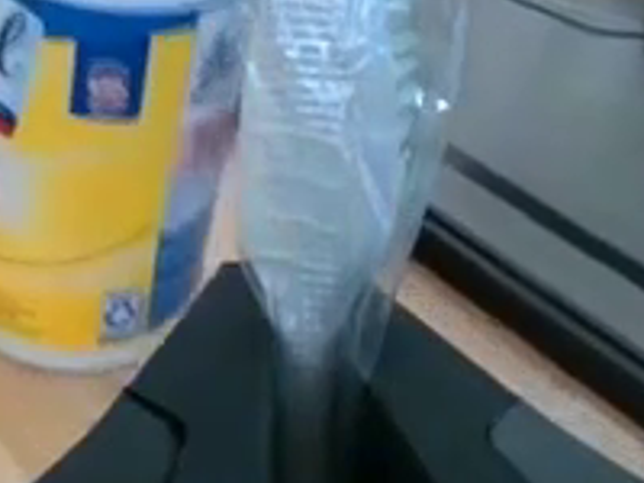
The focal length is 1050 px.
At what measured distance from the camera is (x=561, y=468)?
6.9cm

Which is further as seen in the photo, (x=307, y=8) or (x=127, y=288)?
(x=127, y=288)

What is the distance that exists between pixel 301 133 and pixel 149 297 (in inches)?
12.63

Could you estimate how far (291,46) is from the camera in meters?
0.088

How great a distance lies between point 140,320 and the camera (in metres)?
0.405

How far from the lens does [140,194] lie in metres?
0.365

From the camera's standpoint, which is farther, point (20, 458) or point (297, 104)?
point (20, 458)

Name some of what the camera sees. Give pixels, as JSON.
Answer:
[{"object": "clear wrapper", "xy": [339, 27]}]

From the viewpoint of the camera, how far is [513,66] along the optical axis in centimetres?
281.8

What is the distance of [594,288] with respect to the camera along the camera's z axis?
2.086 meters

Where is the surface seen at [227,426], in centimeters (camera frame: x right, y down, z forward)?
(-0.7, 1.2, 7.2)

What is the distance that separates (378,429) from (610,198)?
2.379m

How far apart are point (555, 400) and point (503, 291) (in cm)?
5.6

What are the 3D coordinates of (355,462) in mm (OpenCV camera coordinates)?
(2, 17, 84)

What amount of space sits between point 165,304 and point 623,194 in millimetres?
2115

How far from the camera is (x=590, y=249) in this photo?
2.186 meters

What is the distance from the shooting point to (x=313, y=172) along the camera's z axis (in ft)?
0.291
